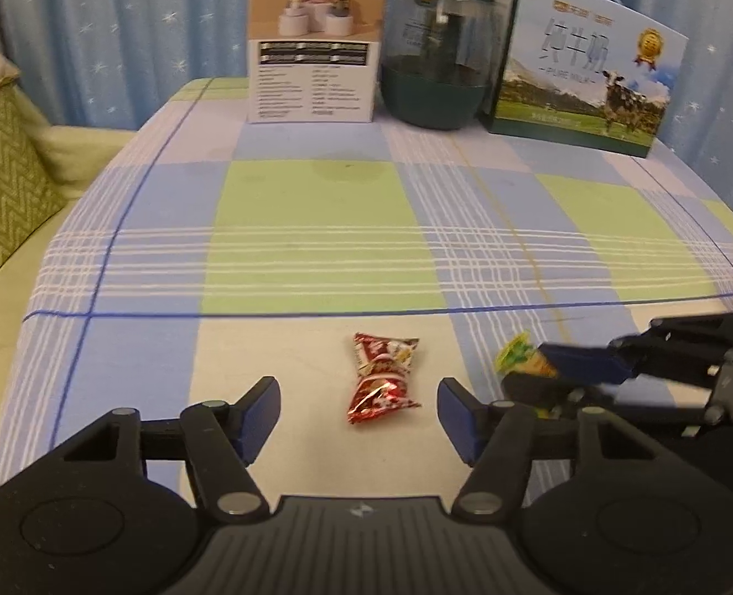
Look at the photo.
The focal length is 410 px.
Has the red crinkled foil snack packet at (383, 380) got more than 10 cm of space between it and the camera? Yes or no?
Yes.
Point (359, 484) vs point (484, 115), which is nearer the lens?
Point (359, 484).
Depth to point (332, 247), please. I need it in cm.
27.9 cm.
Which is closer to where the photo was taken from, point (137, 387) or point (217, 142)?
Point (137, 387).
